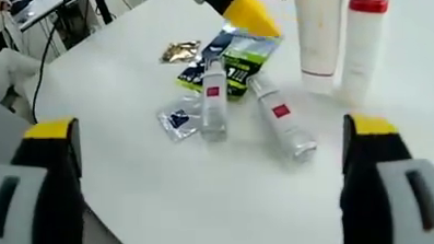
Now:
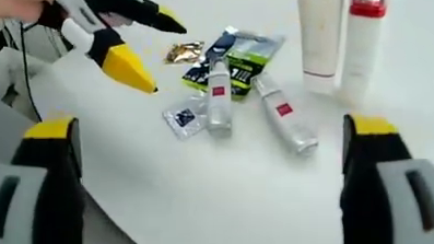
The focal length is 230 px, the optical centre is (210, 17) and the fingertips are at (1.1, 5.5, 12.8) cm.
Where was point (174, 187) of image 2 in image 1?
[166, 191]
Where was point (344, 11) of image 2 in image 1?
[344, 6]
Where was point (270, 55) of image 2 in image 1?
[268, 54]
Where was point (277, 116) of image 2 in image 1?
[273, 118]
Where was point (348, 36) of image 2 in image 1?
[348, 33]
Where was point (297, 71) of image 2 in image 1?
[295, 71]
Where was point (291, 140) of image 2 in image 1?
[288, 143]
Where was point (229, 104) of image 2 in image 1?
[224, 105]
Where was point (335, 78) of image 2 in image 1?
[334, 77]
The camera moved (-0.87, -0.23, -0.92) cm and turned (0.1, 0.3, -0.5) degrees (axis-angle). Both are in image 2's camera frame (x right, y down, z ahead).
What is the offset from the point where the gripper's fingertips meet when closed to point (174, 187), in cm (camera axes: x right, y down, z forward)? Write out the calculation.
Match in image 1: (166, 191)
Lens distortion: too large to triangulate
Estimated depth ≈ 18.3 cm
Right of the camera ≈ -3.7 cm
Down from the camera ≈ 17.2 cm
From the fingertips = (right, down, depth) - fingertips = (-3.7, 17.2, 18.3) - (1.1, 5.5, 12.8) = (-4.8, 11.7, 5.5) cm
Between the fingers? no
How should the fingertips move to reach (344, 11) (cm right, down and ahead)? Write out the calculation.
Match in image 1: (344, 6)
Lens distortion: too large to triangulate
Estimated depth ≈ 20.0 cm
Right of the camera ≈ 13.3 cm
Down from the camera ≈ -0.6 cm
From the fingertips = (right, down, depth) - fingertips = (13.3, -0.6, 20.0) - (1.1, 5.5, 12.8) = (12.2, -6.1, 7.2) cm
Between the fingers? no
